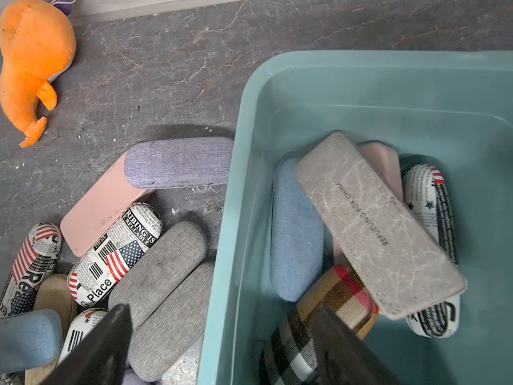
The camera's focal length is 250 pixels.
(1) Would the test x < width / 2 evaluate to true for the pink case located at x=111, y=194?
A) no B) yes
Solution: B) yes
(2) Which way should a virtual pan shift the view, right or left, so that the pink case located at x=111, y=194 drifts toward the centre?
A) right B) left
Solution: B) left
